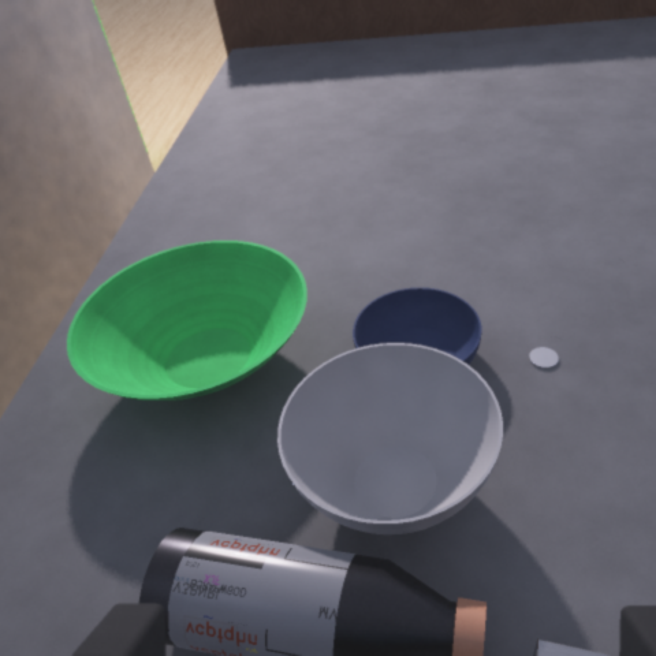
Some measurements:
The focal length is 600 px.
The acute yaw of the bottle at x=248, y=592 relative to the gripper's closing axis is 11°.
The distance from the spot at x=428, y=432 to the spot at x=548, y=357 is 115 mm.
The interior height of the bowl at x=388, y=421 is 58 mm.
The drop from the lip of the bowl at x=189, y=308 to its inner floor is 50 mm.
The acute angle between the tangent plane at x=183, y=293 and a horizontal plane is 43°.
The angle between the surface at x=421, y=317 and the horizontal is 40°.
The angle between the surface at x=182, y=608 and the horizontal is 41°.
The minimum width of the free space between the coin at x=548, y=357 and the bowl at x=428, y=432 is 89 mm.
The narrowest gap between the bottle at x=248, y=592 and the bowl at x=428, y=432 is 11 mm.
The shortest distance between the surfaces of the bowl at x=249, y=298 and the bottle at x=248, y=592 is 83 mm.
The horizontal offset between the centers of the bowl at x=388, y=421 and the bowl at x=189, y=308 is 183 mm.
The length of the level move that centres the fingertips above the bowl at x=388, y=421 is 162 mm.
